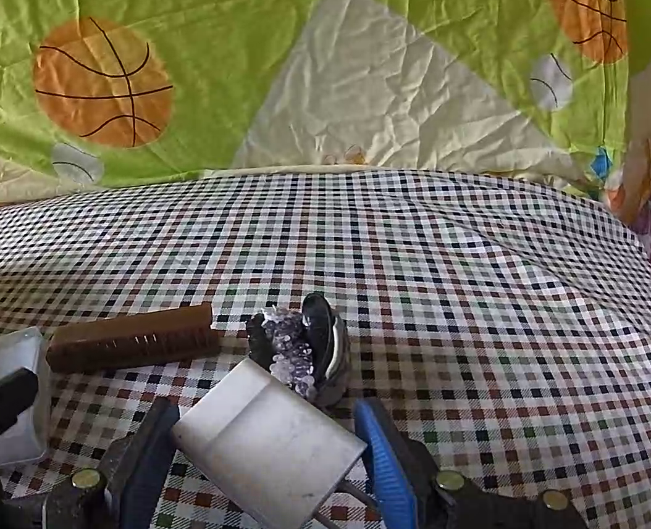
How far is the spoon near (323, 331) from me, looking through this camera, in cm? About 15.9 cm.
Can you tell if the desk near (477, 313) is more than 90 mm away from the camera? yes
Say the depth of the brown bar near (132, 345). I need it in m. Roughly 0.173 m from the viewpoint.
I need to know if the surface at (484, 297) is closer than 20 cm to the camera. no
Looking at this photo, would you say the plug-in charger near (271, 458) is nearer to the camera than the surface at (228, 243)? yes
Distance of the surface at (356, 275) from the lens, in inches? Its depth is about 10.2 in.
